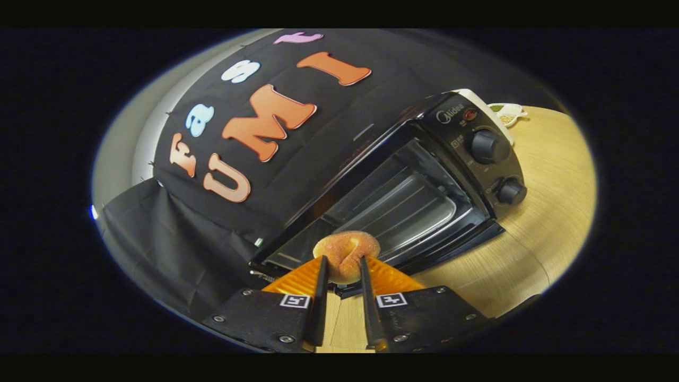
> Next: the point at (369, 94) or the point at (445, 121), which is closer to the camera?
The point at (445, 121), I think.
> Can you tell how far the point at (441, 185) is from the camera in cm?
Roughly 19.3 cm from the viewpoint.
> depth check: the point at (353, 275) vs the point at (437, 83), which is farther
Looks like the point at (437, 83).
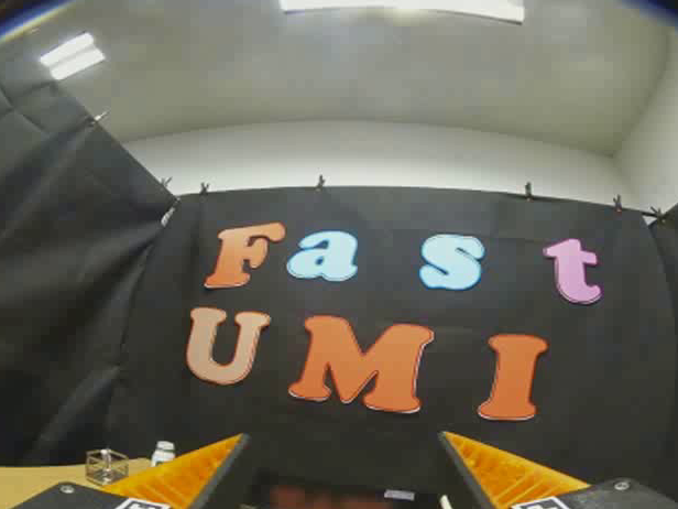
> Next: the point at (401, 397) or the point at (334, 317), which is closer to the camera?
The point at (401, 397), I think.
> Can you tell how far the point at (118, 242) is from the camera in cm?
Roughly 116.7 cm from the viewpoint.
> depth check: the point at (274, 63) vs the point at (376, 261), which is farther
Looks like the point at (274, 63).
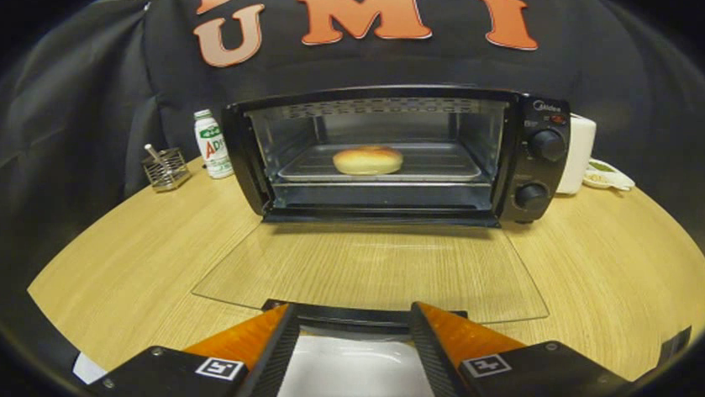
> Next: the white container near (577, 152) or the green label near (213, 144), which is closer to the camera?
The white container, I think.
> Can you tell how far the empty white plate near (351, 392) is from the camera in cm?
Roughly 13.8 cm from the viewpoint.
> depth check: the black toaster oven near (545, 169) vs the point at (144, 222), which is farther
Looks like the point at (144, 222).
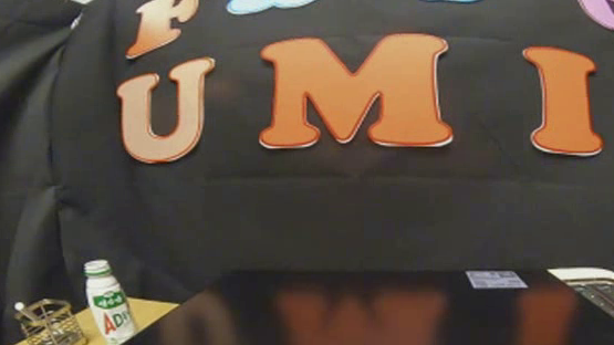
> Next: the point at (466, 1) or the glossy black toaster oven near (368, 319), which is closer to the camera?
The glossy black toaster oven near (368, 319), I think.
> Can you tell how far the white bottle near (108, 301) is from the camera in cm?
Roughly 44.3 cm from the viewpoint.
